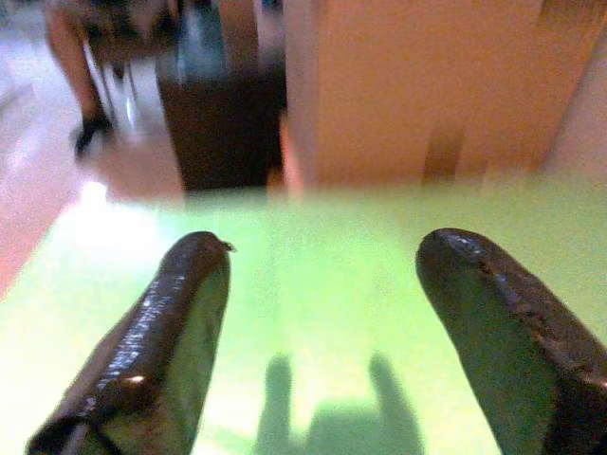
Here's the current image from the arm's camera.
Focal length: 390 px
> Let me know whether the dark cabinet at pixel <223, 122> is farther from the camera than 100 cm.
no
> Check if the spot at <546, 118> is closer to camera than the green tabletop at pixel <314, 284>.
no
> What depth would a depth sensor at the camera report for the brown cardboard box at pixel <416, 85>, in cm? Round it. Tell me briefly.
The brown cardboard box at pixel <416, 85> has a depth from the camera of 40 cm.
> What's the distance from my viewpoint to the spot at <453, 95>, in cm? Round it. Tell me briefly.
Measured from the camera, the spot at <453, 95> is 42 cm away.
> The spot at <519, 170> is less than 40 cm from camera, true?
no
